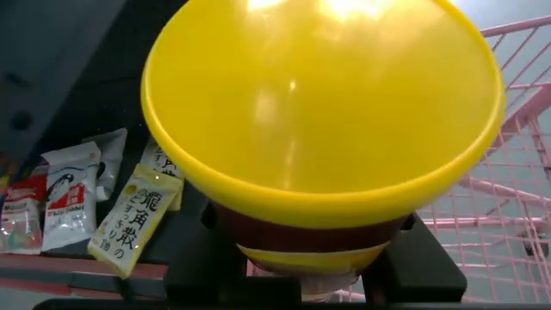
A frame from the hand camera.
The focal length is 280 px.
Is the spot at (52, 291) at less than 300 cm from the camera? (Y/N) Y.
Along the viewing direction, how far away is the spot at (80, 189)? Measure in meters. ~0.58 m.
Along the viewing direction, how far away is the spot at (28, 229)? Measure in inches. ~24 in.
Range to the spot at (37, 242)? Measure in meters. ~0.59 m.
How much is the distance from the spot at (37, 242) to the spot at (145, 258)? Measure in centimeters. ~28 cm.
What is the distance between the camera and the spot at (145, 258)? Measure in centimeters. ~50 cm.
